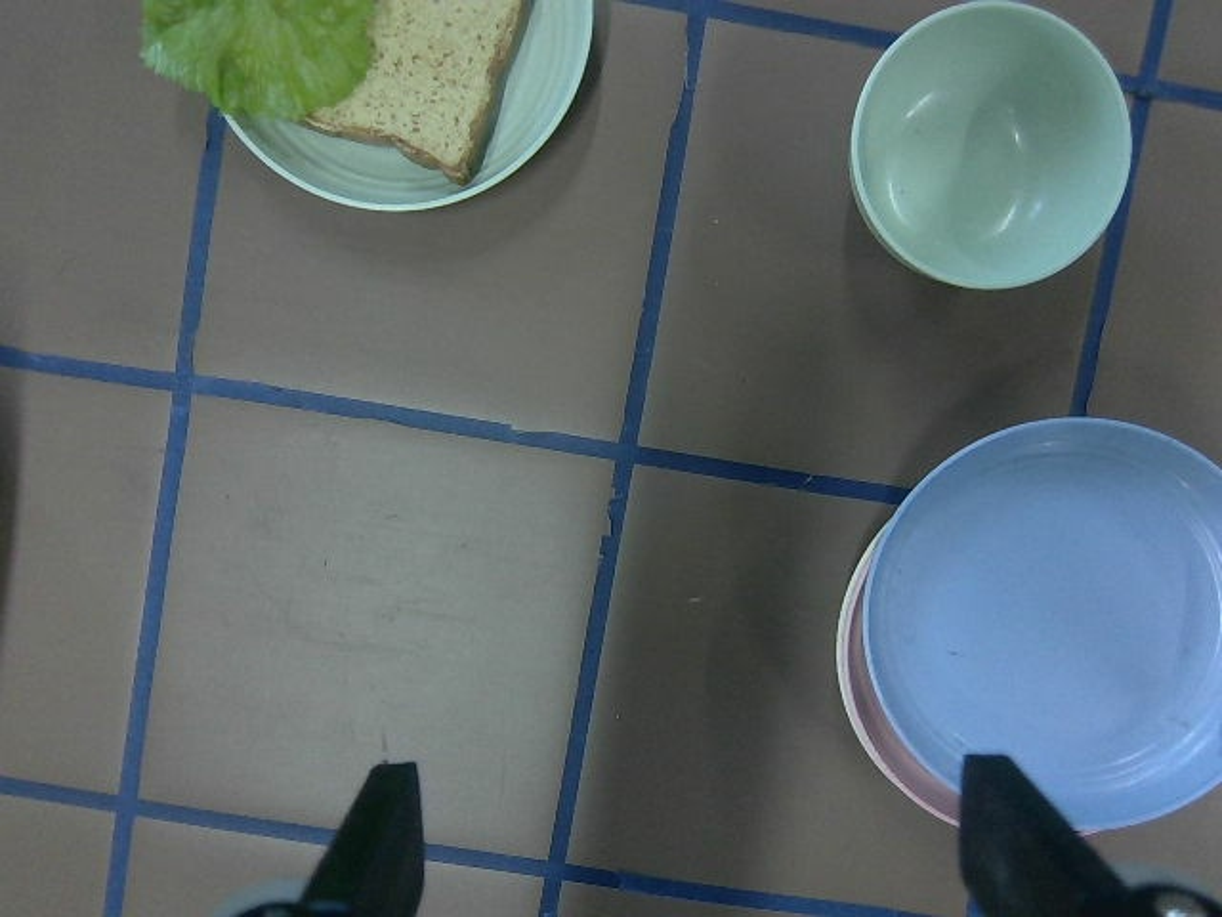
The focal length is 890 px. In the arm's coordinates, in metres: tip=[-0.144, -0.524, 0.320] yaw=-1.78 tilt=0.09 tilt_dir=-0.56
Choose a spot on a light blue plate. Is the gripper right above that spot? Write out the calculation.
Light blue plate: pixel (1045, 583)
Going straight down, the gripper lands at: (625, 550)
Offset right in the image: about 0.231 m
Offset up in the image: about -0.024 m
Image right, in the arm's axes = (cos(yaw), sin(yaw)) = (cos(-1.78), sin(-1.78)) = (-0.208, -0.978)
Image up, in the arm's axes = (-sin(yaw), cos(yaw)) = (0.978, -0.208)
Move = offset right * image right + offset up * image up = 0.231 * (-0.208, -0.978) + (-0.024) * (0.978, -0.208) = (-0.072, -0.221) m
New position = tip + move = (-0.144, -0.524) + (-0.072, -0.221) = (-0.216, -0.745) m
Distance to move = sqrt((-0.072)^2 + (-0.221)^2) = 0.232 m
Lined up (within 0.02 m)? 0.232 >= 0.02, so no
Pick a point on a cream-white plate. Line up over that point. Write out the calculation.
Cream-white plate: pixel (367, 176)
Going straight down, the gripper lands at: (625, 550)
Offset right in the image: about -0.131 m
Offset up in the image: about 0.202 m
Image right, in the arm's axes = (cos(yaw), sin(yaw)) = (cos(-1.78), sin(-1.78)) = (-0.208, -0.978)
Image up, in the arm's axes = (-sin(yaw), cos(yaw)) = (0.978, -0.208)
Move = offset right * image right + offset up * image up = -0.131 * (-0.208, -0.978) + 0.202 * (0.978, -0.208) = (0.225, 0.086) m
New position = tip + move = (-0.144, -0.524) + (0.225, 0.086) = (0.081, -0.438) m
Distance to move = sqrt(0.225^2 + 0.086^2) = 0.241 m
Lined up before the move (within 0.02 m)? 0.241 >= 0.02, so no
